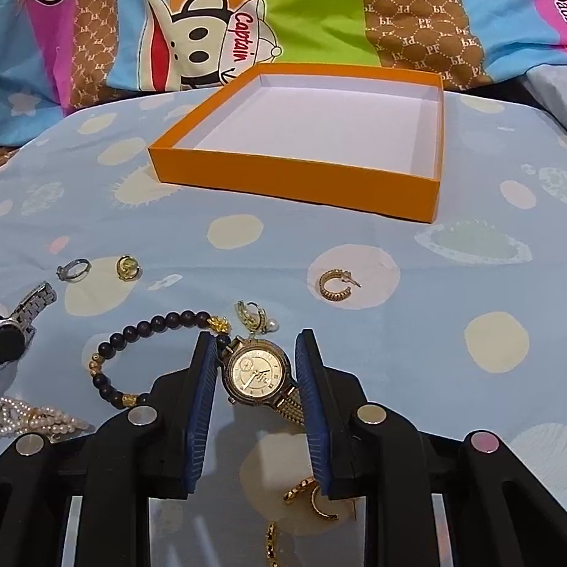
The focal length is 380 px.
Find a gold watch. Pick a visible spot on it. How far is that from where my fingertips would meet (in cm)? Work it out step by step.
Where the fingertips would meet: at (260, 355), depth ~ 12.9 cm
Gold watch: at (256, 376), depth ~ 12.0 cm
Ahead = object depth - fingertip depth = 12.0 - 12.9 = -0.9 cm
Right of the fingertips ~ -0.1 cm
Down from the fingertips ~ 0.4 cm
Straight-line distance = sqrt(ahead**2 + right**2 + down**2) = sqrt((-0.9)**2 + (-0.1)**2 + 0.4**2) = 1.0 cm
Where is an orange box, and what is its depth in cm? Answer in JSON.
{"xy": [354, 137], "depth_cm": 29.7}
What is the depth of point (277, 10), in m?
0.442
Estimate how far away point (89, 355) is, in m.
0.182
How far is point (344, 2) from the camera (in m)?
0.418
